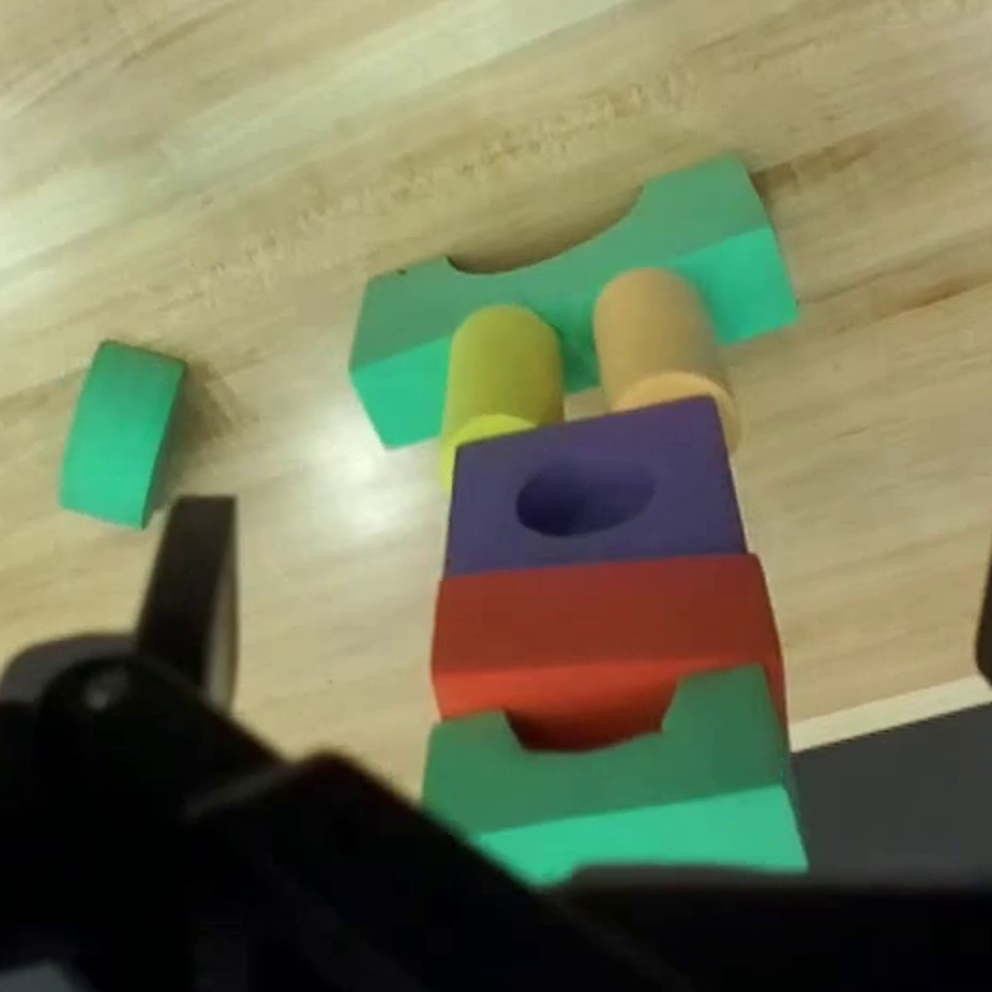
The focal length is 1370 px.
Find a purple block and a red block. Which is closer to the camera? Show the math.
Purple block: pixel (608, 488), depth ≈ 37.7 cm
Red block: pixel (565, 647), depth ≈ 31.0 cm
Compare the depths: 31.0 < 37.7
Closer: red block
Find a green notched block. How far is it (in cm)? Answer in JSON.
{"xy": [699, 230], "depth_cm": 46.6}
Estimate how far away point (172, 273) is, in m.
0.557
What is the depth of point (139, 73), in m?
0.518
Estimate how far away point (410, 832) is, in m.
0.090
